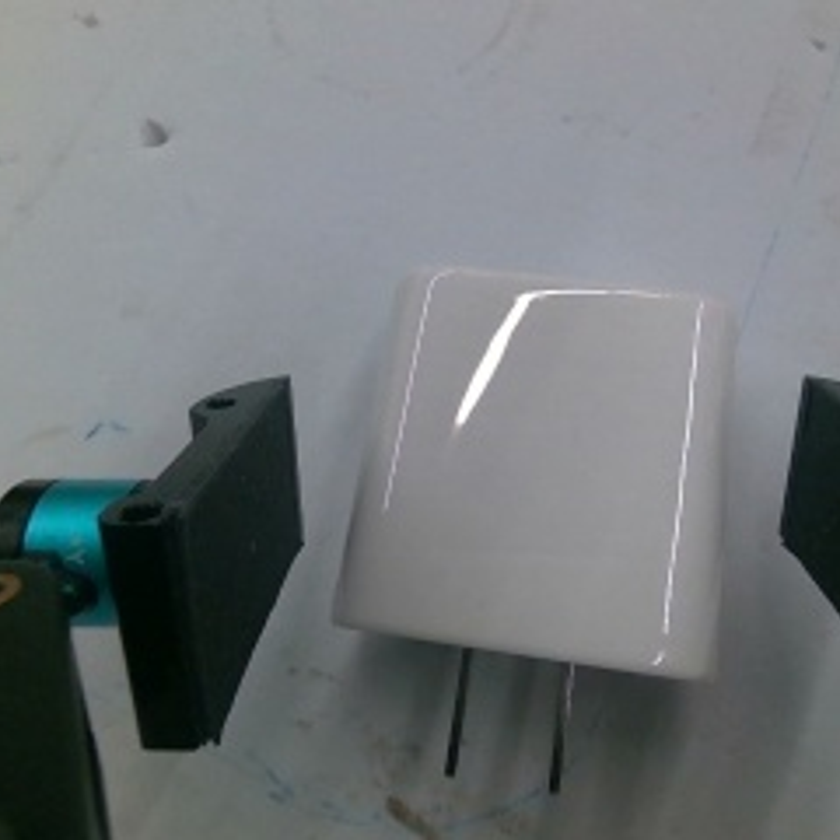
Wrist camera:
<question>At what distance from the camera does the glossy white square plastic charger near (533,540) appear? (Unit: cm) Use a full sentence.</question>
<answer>In camera coordinates, the glossy white square plastic charger near (533,540) has a depth of 8.9 centimetres.</answer>
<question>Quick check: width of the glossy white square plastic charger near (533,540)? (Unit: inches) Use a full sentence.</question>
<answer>To grasp the glossy white square plastic charger near (533,540), the gripper must open about 1.7 inches.</answer>
